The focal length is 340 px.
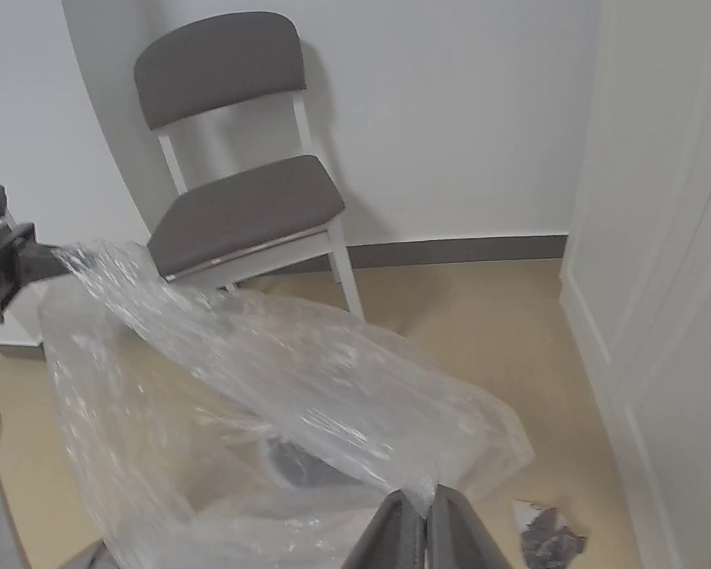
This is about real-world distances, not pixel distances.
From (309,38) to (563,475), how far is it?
1.133 metres

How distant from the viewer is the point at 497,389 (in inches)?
27.94

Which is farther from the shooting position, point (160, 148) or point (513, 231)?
point (513, 231)

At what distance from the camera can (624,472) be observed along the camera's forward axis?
1.476 feet

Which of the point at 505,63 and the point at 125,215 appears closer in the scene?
the point at 505,63

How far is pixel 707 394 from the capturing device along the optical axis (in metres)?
0.262

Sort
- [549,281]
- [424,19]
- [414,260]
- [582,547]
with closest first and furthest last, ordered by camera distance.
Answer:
[582,547] → [424,19] → [549,281] → [414,260]

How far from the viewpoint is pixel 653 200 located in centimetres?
38.2

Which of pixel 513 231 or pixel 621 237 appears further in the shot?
pixel 513 231

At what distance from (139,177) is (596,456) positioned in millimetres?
1237

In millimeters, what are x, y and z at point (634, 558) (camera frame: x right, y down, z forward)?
(469, 481, 355)

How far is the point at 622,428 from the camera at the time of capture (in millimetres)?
471

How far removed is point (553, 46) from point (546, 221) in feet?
1.682

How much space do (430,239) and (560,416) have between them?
0.659m

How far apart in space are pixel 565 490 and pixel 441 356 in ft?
1.391

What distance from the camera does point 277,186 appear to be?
0.697 metres

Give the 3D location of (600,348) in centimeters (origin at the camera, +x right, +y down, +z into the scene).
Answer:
(49.8, 12.6, 57.4)

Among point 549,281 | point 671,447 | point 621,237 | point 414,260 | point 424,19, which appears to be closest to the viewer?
point 671,447

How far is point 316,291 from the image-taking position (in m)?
1.123

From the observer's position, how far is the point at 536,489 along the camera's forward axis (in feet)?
1.697

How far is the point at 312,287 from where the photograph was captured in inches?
45.10

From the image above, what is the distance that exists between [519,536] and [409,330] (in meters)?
0.570

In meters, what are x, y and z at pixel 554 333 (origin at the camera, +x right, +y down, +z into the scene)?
(0.519, 0.124, 0.792)
